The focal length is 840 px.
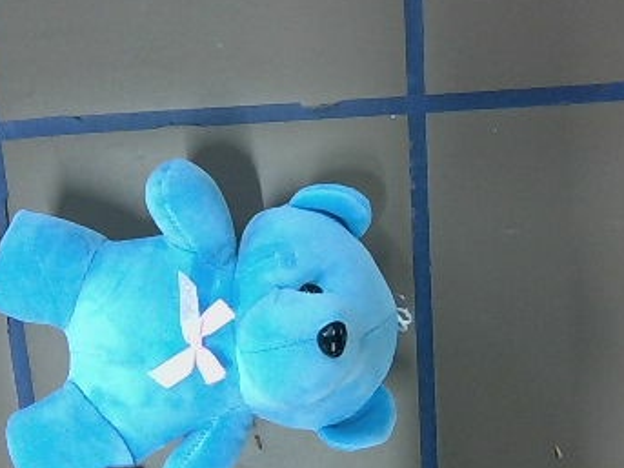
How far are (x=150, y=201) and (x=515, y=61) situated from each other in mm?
208

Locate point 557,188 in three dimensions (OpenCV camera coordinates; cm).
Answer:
(13.5, -2.5, 46.1)

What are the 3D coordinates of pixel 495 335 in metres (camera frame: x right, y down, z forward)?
(0.104, 0.058, 0.470)

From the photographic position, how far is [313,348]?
1.283 ft

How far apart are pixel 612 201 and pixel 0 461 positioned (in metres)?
0.38

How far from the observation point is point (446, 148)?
46.1 centimetres

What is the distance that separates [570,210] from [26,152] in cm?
30.2

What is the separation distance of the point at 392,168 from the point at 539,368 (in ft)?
0.46

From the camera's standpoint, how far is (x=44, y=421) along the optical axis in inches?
16.30

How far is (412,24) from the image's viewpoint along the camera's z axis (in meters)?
0.45

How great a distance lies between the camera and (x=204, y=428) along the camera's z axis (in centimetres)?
42.7

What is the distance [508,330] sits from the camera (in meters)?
0.47

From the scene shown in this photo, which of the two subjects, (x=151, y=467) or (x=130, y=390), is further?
(x=151, y=467)

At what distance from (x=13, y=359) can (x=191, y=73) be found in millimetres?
192

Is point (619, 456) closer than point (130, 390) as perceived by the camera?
No

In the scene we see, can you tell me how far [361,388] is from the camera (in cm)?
41.3

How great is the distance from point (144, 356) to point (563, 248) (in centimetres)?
23.3

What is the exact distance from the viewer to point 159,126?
46.7 centimetres

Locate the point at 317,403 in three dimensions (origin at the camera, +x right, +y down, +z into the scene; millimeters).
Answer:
(3, 81, 401)

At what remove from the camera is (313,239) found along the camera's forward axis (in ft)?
1.37

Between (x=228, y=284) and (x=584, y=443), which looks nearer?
(x=228, y=284)
